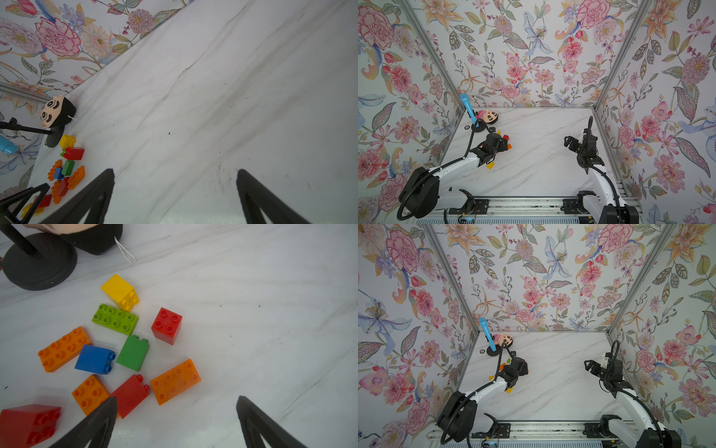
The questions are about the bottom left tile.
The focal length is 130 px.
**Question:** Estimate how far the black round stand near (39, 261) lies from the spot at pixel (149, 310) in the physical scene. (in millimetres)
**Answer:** 201 millimetres.

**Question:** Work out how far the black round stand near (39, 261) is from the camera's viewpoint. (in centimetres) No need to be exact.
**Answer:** 21 centimetres.

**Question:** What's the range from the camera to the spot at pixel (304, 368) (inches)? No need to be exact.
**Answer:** 7 inches.

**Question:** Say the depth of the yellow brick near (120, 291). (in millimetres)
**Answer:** 182 millimetres.

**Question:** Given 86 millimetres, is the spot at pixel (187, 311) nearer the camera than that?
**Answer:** No.

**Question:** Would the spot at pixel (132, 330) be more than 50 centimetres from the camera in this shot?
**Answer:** No.

